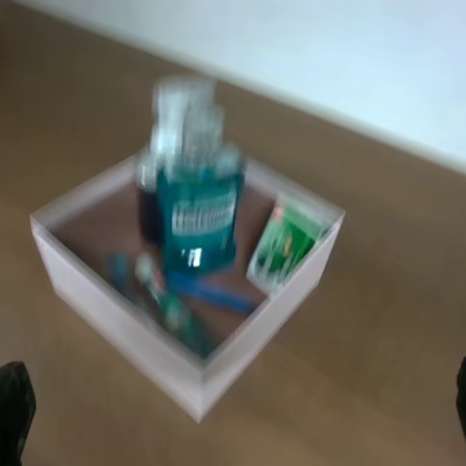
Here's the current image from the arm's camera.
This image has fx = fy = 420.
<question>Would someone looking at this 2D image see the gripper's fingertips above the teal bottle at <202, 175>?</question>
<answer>no</answer>
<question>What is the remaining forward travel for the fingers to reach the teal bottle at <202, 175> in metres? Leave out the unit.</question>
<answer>0.258</answer>
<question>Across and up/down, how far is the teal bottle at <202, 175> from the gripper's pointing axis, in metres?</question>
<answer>left by 0.028, down by 0.029</answer>
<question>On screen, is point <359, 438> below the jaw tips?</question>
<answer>yes</answer>
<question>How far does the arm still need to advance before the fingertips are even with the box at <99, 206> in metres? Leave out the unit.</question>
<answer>0.299</answer>
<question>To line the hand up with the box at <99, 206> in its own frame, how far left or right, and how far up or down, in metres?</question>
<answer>left by 0.130, down by 0.072</answer>
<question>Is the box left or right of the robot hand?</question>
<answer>left</answer>
